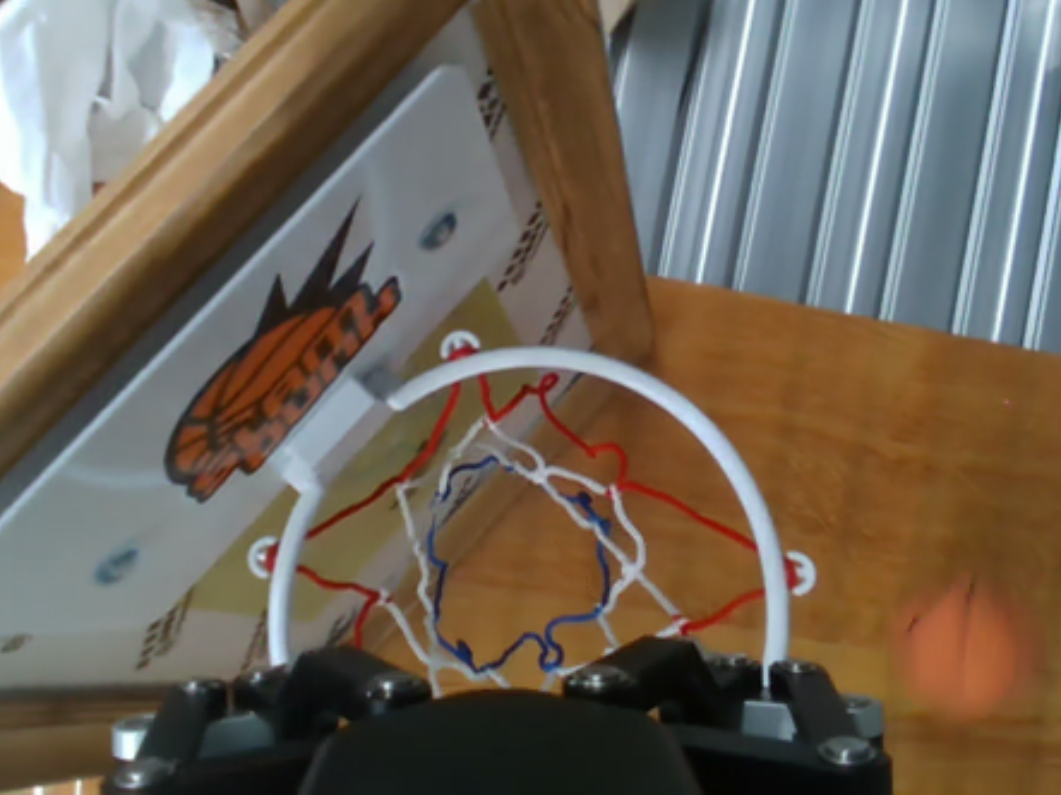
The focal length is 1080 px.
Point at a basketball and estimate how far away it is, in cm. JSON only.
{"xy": [966, 649], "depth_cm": 55.6}
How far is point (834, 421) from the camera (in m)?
0.551
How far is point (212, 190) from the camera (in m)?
0.201
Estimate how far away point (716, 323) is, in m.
0.545
